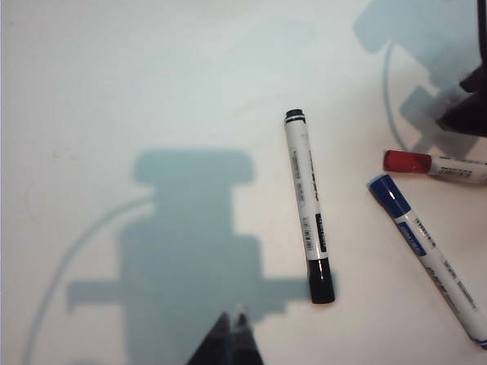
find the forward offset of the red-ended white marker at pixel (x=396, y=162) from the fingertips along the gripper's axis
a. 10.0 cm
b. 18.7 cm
b
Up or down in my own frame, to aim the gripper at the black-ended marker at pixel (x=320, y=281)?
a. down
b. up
a
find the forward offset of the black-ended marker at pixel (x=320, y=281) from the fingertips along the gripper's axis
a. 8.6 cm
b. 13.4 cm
b
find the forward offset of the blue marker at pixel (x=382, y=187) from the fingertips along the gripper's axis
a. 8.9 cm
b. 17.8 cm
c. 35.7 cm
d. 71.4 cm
b
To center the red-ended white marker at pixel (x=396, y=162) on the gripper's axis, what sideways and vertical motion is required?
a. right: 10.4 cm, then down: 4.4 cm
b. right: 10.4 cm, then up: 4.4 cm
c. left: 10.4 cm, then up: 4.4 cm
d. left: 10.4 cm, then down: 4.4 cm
a
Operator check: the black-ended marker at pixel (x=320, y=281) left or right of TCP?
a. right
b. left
a
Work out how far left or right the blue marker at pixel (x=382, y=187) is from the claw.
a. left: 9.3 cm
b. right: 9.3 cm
b
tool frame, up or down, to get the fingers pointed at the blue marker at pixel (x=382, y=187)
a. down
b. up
a
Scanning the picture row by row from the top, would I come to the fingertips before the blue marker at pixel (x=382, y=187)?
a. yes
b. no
b
